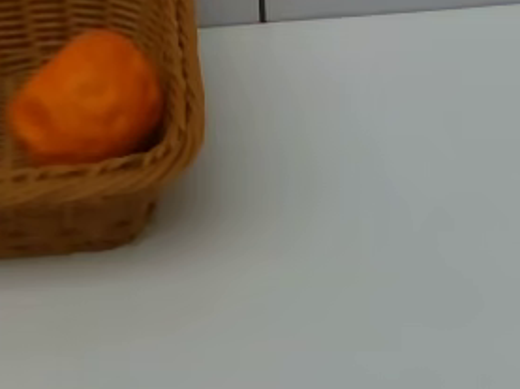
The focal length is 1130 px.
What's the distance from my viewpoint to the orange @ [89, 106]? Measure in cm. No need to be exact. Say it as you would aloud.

fifty-one centimetres

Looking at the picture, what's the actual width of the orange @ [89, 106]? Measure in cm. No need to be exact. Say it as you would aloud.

seven centimetres

